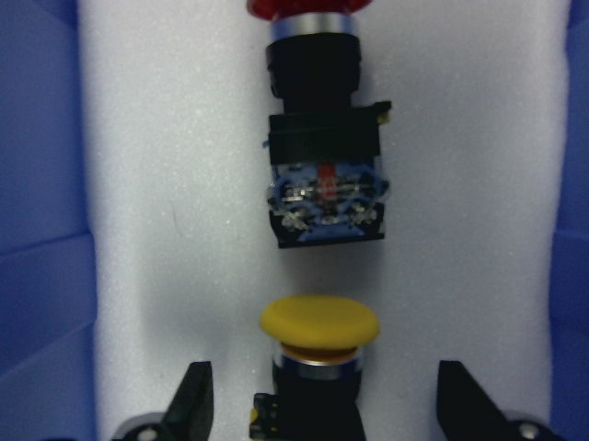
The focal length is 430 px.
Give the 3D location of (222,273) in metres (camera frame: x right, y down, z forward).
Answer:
(-0.028, 0.019, 0.158)

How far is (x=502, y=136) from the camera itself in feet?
0.505

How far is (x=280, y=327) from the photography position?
0.136 meters

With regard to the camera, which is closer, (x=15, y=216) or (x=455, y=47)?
(x=15, y=216)

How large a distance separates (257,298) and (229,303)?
0.010m

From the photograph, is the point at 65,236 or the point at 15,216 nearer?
the point at 15,216

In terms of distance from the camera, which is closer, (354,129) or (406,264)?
(354,129)

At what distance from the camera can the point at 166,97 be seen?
152 mm

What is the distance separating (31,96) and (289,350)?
0.108m

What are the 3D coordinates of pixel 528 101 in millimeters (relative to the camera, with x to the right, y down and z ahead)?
(83, -43, 152)

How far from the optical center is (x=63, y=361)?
13.8 cm

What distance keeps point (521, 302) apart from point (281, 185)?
103 millimetres

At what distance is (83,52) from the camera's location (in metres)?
0.150

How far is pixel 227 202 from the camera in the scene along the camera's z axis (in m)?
0.155

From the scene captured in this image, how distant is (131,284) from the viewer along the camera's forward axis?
0.157 metres

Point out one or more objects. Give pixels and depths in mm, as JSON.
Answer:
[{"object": "yellow button", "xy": [317, 323], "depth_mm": 134}]

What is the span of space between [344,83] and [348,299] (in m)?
0.074

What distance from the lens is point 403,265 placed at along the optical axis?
15.8 cm
